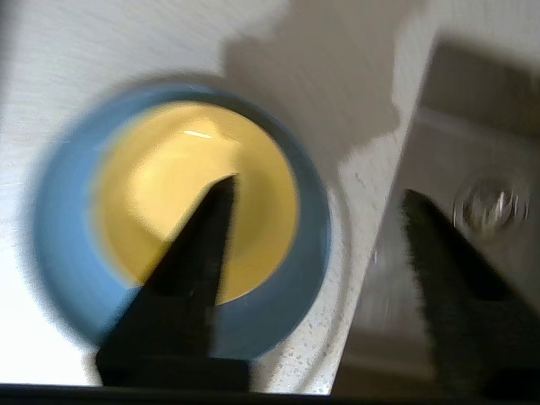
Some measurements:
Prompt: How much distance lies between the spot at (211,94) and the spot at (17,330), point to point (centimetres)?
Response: 20.8 centimetres.

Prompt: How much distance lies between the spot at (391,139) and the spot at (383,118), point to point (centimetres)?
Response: 1.7 centimetres.

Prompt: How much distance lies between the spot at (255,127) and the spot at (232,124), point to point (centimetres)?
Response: 1.5 centimetres.

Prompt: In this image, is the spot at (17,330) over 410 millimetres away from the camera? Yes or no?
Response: No.

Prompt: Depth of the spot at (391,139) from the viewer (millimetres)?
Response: 267 millimetres.

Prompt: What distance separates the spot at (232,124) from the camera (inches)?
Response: 9.5 inches.

